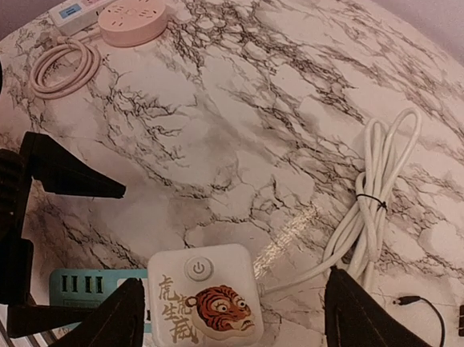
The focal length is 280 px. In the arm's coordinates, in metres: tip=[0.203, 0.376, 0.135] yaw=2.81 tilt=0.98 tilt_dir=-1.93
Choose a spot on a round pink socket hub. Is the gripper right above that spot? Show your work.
Round pink socket hub: at (133, 19)
Going straight down, the gripper lands at: (227, 294)
Gap right in the picture ≈ -0.122 m
Gap up in the picture ≈ 0.324 m
Picture right, in the arm's axes = (cos(yaw), sin(yaw)) = (cos(2.81), sin(2.81)) = (-0.946, 0.326)
Picture up, in the arm's axes = (-sin(yaw), cos(yaw)) = (-0.326, -0.946)
Move = gap right × picture right + gap up × picture up = -0.122 × (-0.946, 0.326) + 0.324 × (-0.326, -0.946) = (0.010, -0.346) m
Target = tip + move = (0.203, 0.376) + (0.010, -0.346) = (0.213, 0.030) m
Distance to move = √(0.010² + (-0.346)²) = 0.346 m
Lined up (within 0.02 m)? 0.346 ≥ 0.02, so no
